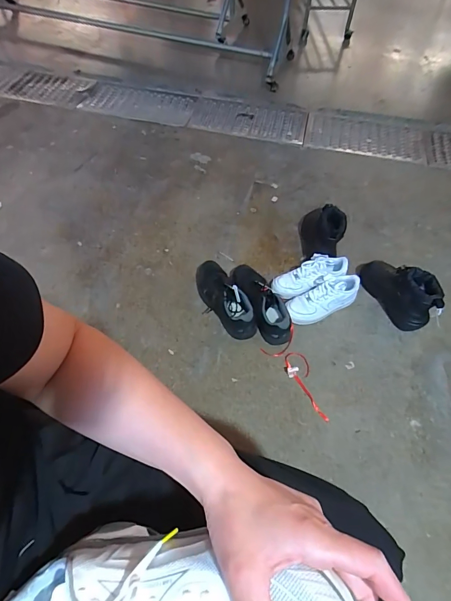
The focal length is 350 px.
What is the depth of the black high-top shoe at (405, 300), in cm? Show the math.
Edge pixels: (371, 261), (425, 326)
Physical size parallel to the image plane ~ 26.7 cm
Apparent size = sqrt((425 - 371)**2 + (326 - 261)**2) = 85 px
Depth = focal length * physical size / apparent size = 350 * 26.7 / 85 = 109.9 cm
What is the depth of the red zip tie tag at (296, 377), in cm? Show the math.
Edge pixels: (297, 353), (322, 419)
Physical size parallel to the image plane ~ 20.7 cm
Apparent size = sqrt((322 - 297)**2 + (419 - 353)**2) = 71 px
Depth = focal length * physical size / apparent size = 350 * 20.7 / 71 = 102.0 cm
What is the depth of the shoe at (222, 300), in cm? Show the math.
Edge pixels: (196, 269), (255, 334)
Physical size parallel to the image plane ~ 28.1 cm
Apparent size = sqrt((255 - 196)**2 + (334 - 269)**2) = 88 px
Depth = focal length * physical size / apparent size = 350 * 28.1 / 88 = 111.8 cm
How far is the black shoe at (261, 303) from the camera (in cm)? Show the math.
Edge pixels: (241, 264), (285, 344)
Physical size parallel to the image plane ~ 28.4 cm
Apparent size = sqrt((285 - 241)**2 + (344 - 264)**2) = 91 px
Depth = focal length * physical size / apparent size = 350 * 28.4 / 91 = 109.2 cm
